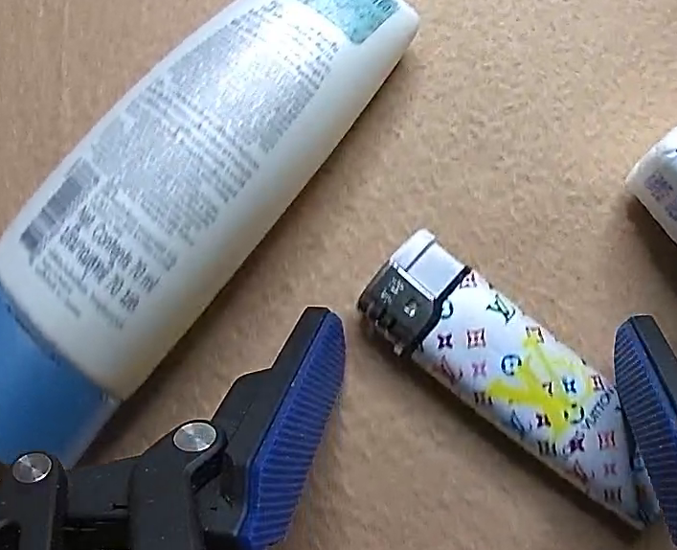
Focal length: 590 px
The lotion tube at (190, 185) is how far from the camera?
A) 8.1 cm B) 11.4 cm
B) 11.4 cm
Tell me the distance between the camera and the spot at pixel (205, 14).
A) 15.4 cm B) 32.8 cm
A) 15.4 cm
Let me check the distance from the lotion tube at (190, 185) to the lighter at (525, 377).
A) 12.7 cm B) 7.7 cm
B) 7.7 cm
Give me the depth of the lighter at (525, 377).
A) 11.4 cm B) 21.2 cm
A) 11.4 cm
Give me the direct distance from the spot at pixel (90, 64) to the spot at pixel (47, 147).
2.7 cm.
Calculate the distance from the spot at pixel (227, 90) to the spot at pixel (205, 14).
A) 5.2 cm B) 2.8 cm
A) 5.2 cm
